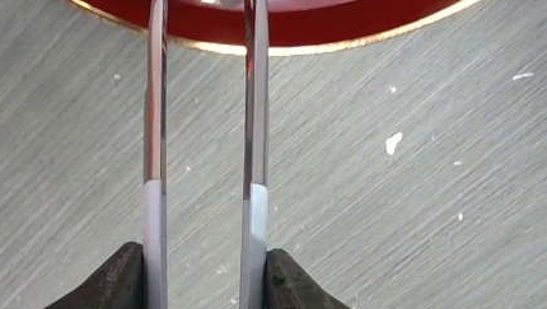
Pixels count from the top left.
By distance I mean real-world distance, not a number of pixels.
[request] distance the point at <421, 17> and the point at <436, 281>
[reply] 6.5 in
[request] Please tell me the depth of the point at <421, 17> as seen from the camera.
[reply] 8.4 in
[request] Measure the straight-line distance from the point at <512, 29> to the point at <372, 153>.
[reply] 3.1 in
[request] how far the point at <4, 290> from the point at <64, 242>
[reply] 1.7 in
